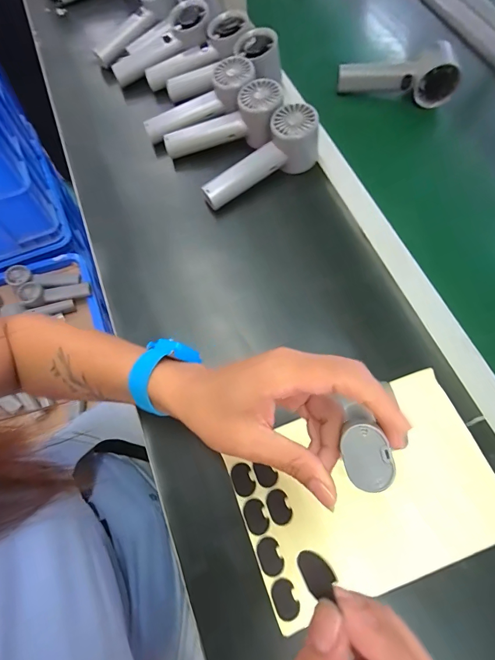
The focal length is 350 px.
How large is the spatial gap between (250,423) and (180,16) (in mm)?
592

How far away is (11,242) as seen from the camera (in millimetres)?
859

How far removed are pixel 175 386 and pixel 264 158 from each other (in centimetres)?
31.6

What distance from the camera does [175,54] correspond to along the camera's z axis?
1.662ft

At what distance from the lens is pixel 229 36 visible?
47.4 cm

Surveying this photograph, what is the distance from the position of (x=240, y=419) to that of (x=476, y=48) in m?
0.926

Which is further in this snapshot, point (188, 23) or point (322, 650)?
point (188, 23)

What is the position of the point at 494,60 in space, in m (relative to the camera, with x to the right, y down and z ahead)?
(0.503, -0.549, 0.714)

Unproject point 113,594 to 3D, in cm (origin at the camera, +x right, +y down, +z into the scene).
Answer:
(-9.5, 18.9, 25.0)

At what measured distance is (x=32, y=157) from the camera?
3.114ft

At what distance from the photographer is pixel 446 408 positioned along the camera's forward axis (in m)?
0.418

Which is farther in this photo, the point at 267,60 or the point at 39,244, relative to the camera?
the point at 39,244

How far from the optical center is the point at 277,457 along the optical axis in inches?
7.70

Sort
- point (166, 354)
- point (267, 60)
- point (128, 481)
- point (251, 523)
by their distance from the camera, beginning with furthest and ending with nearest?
1. point (267, 60)
2. point (128, 481)
3. point (251, 523)
4. point (166, 354)

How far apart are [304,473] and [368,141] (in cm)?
60.4

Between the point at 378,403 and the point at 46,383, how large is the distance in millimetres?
261

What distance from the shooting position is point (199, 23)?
1.609 ft

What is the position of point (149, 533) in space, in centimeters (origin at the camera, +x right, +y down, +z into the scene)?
(-10.7, 22.2, 38.1)

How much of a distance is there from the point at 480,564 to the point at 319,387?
24.3 centimetres

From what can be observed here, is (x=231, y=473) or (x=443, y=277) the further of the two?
(x=443, y=277)

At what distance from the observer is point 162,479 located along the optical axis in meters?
0.347

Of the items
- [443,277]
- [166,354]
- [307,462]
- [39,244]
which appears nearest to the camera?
[307,462]

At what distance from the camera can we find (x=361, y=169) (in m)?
0.656
